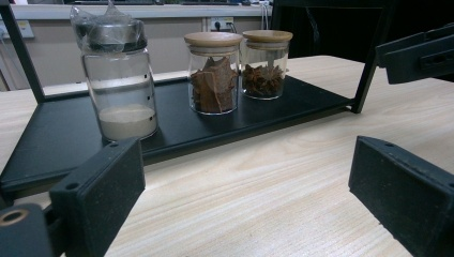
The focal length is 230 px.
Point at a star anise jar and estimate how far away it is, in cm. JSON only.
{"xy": [213, 46], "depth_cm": 24.6}
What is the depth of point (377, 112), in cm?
32.5
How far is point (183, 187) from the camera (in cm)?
19.0
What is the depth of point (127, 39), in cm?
18.8
